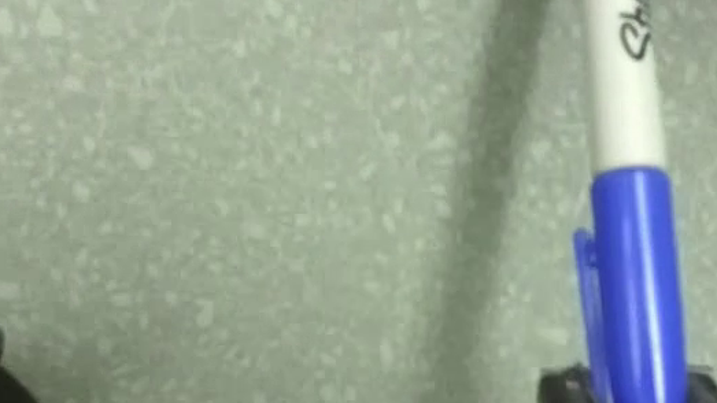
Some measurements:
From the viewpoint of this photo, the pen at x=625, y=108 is 16.1cm away.
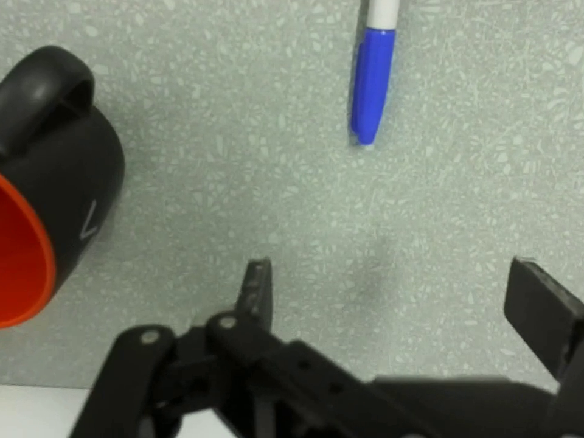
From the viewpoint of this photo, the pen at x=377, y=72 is 19.1cm away.
